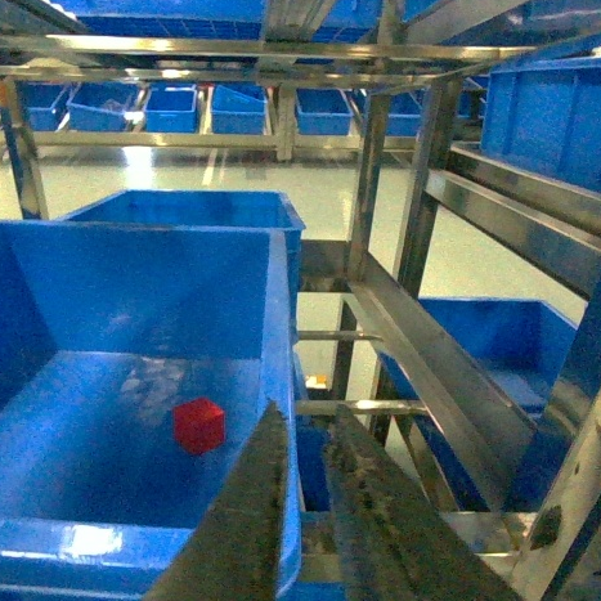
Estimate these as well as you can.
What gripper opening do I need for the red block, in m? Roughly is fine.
0.05 m

